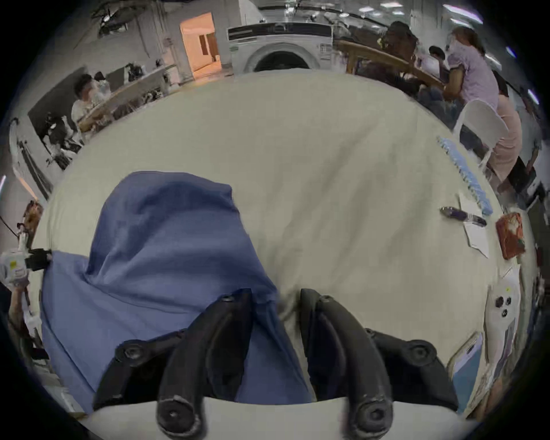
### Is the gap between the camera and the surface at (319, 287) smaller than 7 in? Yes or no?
Yes.

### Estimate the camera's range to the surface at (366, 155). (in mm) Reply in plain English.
From the lens, the surface at (366, 155) is about 162 mm away.

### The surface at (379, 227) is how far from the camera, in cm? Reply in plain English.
In this image, the depth of the surface at (379, 227) is roughly 11.7 cm.

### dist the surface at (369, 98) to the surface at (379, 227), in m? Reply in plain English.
The direct distance between the surface at (369, 98) and the surface at (379, 227) works out to 0.382 m.

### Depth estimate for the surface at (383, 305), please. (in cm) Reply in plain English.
The distance from the camera to the surface at (383, 305) is 8.8 cm.

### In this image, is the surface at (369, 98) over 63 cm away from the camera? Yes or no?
No.

